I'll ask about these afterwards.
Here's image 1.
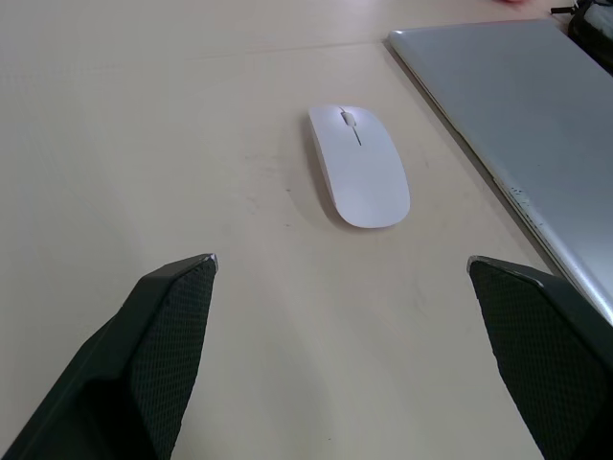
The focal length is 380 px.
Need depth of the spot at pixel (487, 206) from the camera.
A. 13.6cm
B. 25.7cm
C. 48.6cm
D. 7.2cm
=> B
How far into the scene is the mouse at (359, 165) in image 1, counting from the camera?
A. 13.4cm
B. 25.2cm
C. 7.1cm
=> B
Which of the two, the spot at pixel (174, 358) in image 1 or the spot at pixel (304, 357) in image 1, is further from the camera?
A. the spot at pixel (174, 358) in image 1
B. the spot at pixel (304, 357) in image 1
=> B
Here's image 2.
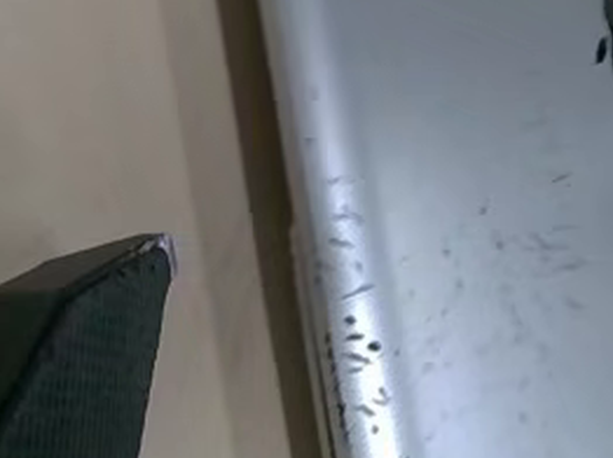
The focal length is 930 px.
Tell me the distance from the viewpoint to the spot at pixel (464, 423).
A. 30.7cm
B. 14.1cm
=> B
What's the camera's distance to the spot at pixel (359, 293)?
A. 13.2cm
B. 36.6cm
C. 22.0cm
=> A
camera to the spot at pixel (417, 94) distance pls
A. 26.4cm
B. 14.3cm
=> B
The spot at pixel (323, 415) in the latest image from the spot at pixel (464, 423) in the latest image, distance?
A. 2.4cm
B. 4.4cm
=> A
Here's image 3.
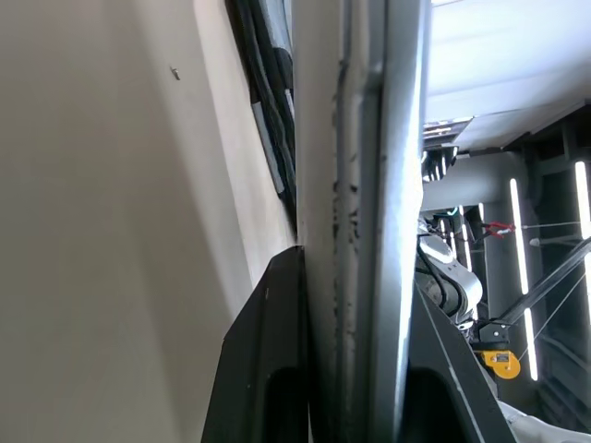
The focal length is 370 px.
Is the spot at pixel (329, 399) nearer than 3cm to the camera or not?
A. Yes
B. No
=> B
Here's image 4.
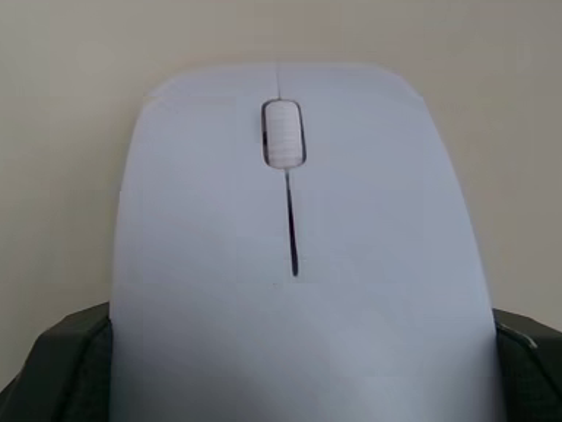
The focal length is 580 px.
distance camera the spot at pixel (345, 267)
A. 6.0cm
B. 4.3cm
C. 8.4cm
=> C
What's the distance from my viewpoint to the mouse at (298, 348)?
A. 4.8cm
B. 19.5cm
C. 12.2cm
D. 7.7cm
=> D
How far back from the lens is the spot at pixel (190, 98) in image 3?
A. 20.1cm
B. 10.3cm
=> A
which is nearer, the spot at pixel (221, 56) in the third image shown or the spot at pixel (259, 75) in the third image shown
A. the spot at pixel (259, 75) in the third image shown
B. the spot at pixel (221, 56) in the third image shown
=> B
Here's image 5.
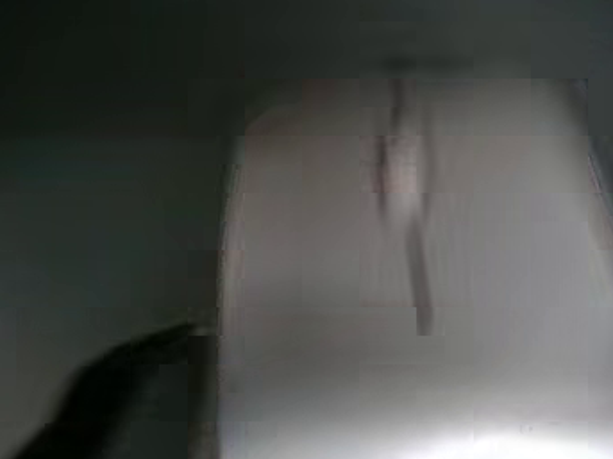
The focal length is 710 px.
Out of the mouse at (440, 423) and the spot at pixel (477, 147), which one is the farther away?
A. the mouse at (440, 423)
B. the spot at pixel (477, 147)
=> B
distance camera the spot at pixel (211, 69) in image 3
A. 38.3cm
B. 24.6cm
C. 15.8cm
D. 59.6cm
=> B
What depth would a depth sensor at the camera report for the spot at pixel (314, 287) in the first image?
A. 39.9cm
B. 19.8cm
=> B
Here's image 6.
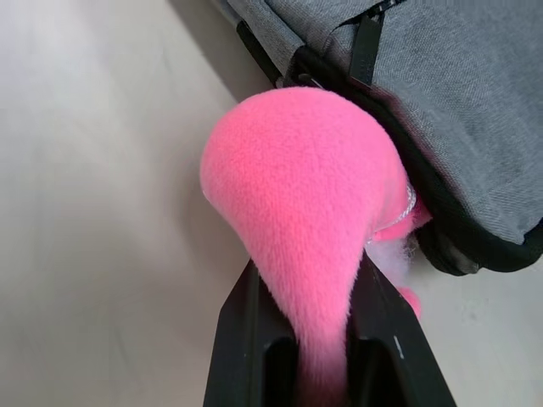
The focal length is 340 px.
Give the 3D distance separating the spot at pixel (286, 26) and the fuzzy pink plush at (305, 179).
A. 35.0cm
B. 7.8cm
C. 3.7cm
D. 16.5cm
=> B
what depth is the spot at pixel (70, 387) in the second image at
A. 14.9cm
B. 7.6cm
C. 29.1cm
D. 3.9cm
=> B
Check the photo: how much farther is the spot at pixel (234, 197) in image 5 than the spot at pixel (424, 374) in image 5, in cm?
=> 2.2cm
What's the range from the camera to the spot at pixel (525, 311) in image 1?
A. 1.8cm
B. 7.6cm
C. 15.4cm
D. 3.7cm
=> B
